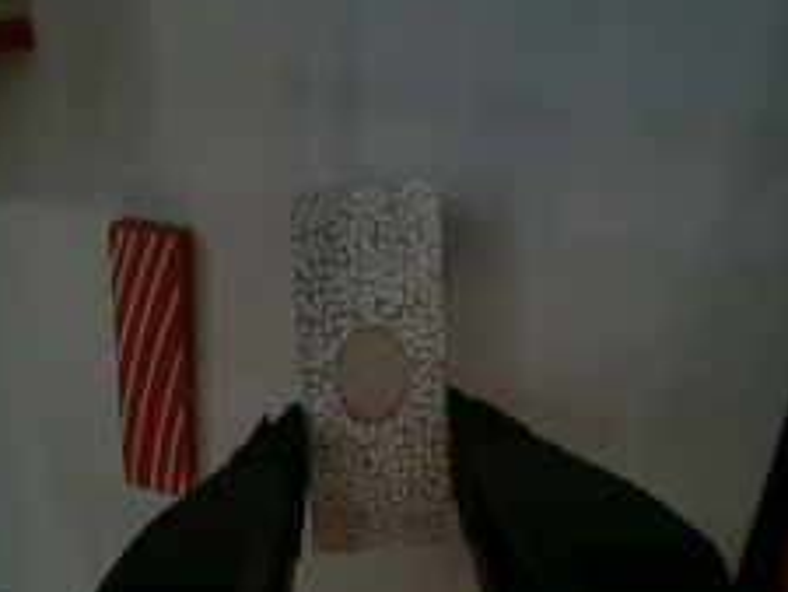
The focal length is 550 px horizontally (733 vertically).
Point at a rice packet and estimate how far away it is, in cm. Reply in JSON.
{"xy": [365, 362], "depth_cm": 13.2}
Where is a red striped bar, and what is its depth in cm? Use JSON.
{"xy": [152, 348], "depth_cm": 19.6}
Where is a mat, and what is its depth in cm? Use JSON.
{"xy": [597, 299], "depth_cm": 17.1}
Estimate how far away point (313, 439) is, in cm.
13.6
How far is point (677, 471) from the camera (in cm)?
18.0
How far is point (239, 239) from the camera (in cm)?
19.0
